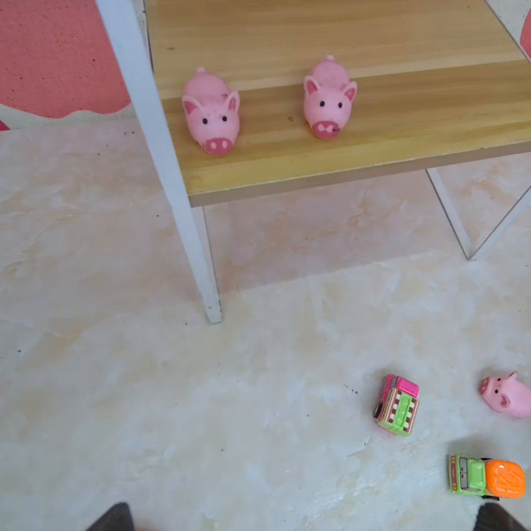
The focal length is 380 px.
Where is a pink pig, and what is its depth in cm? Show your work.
Location: (209, 100)
Edges: (185, 111), (238, 111)
Span in pixels = 238 − 185 = 53 px
Actual span ≈ 3.0 cm
Distance = focal length × actual span / span in pixels = 380 × 3.0 / 53 = 21.5 cm
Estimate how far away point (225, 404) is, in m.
0.338
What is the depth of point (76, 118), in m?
0.461
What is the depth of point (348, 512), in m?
0.311
